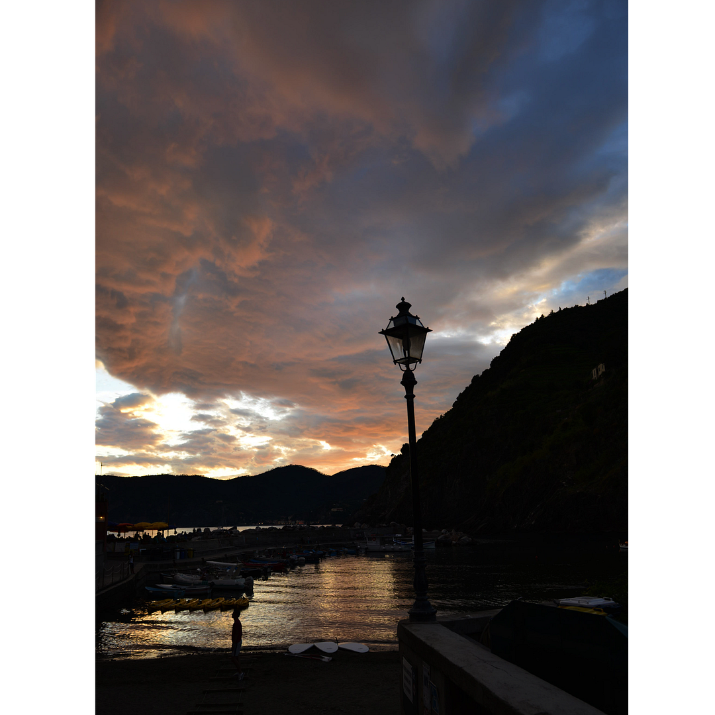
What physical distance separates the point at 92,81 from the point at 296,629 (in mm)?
34278

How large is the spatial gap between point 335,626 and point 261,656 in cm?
1309

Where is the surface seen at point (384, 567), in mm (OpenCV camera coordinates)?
(3921, 30742, 73000)

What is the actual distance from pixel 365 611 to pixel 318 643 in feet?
59.2

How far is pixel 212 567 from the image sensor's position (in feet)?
181

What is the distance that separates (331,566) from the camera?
255 ft

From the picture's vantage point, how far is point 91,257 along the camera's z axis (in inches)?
78.3

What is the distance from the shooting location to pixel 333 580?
2336 inches

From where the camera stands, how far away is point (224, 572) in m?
52.2

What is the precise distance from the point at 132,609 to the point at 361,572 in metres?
36.0

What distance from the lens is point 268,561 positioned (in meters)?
72.3

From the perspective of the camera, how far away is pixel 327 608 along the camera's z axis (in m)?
39.7

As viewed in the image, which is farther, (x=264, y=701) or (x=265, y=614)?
(x=265, y=614)

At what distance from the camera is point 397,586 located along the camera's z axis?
172 feet

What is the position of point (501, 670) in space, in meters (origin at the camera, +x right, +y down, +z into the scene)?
(1.47, 3.20, 5.10)

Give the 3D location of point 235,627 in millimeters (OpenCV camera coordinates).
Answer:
(-3992, 8817, 16312)

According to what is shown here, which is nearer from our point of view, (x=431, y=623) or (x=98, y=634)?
(x=431, y=623)

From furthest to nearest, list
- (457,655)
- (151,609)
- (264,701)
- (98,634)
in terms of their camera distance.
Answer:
(151,609) → (98,634) → (264,701) → (457,655)

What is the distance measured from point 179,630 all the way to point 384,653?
1585 cm

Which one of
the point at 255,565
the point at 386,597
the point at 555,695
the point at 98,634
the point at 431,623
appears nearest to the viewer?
the point at 555,695

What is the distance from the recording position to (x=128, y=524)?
206 ft

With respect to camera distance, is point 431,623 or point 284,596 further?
point 284,596

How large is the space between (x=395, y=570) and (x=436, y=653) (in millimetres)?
67439
